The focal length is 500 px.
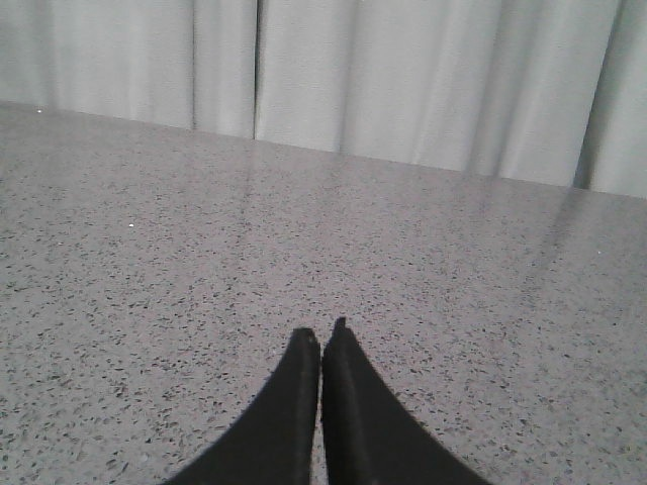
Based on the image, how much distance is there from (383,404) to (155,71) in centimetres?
55.1

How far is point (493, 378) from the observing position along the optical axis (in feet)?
0.842

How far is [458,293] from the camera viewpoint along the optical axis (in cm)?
33.3

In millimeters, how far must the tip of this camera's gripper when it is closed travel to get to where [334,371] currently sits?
24

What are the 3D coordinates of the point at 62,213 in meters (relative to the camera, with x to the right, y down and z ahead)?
(-0.184, -0.006, 0.352)

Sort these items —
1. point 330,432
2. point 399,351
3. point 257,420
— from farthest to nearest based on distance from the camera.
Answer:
point 399,351 > point 330,432 > point 257,420

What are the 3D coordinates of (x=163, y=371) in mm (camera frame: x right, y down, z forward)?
(-73, 67, 226)

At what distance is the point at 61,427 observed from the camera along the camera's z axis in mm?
192

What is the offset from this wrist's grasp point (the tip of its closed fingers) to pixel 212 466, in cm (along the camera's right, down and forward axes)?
(-1.4, -0.2, -5.3)

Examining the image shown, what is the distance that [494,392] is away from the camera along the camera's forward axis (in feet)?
0.810

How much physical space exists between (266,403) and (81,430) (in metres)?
0.147

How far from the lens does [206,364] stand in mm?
234

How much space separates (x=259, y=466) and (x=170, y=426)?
0.503 feet

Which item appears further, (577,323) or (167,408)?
(577,323)

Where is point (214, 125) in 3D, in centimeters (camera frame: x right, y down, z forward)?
(-12.9, -11.4, 58.7)

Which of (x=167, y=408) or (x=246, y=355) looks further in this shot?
(x=246, y=355)

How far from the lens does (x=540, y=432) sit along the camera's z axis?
0.742 feet

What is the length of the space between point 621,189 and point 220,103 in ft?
1.620

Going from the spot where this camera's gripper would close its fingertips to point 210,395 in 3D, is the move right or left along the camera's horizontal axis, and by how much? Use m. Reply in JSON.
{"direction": "left", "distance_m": 0.049}

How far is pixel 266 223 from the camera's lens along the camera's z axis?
0.386 m

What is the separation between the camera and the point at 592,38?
0.541 metres

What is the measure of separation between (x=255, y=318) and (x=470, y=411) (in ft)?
0.386

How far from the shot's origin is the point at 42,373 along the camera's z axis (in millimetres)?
215

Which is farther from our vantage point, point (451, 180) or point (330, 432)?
point (451, 180)

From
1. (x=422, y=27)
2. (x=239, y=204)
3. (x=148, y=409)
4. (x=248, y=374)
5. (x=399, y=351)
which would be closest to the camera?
(x=148, y=409)

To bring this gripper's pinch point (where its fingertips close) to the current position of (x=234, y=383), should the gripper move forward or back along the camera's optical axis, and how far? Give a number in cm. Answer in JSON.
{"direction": "forward", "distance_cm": 10.9}

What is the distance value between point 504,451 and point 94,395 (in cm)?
17.4
